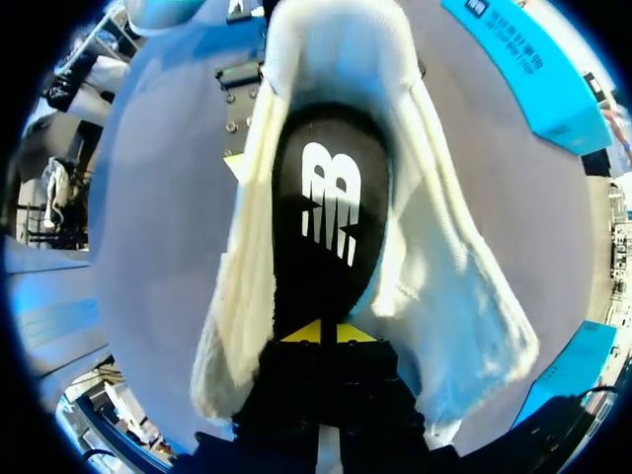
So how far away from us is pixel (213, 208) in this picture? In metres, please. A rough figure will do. ~0.14 metres
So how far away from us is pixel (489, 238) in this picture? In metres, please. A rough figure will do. ~0.15 metres
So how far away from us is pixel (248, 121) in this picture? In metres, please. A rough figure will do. ~0.09 metres
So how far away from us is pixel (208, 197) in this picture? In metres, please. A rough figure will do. ~0.14 metres
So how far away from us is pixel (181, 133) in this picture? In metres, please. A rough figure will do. ~0.14 metres
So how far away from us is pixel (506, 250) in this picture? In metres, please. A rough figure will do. ~0.15 metres
